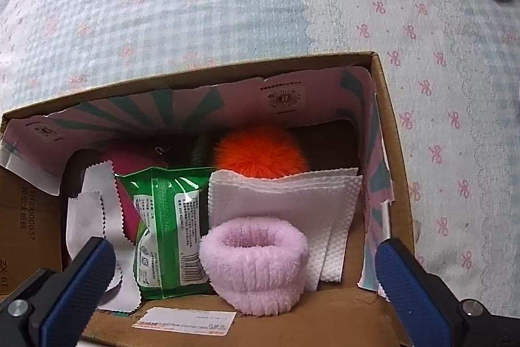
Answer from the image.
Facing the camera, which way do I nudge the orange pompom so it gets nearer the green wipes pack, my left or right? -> Right.
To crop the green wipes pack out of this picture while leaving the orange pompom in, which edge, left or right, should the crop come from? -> Left.
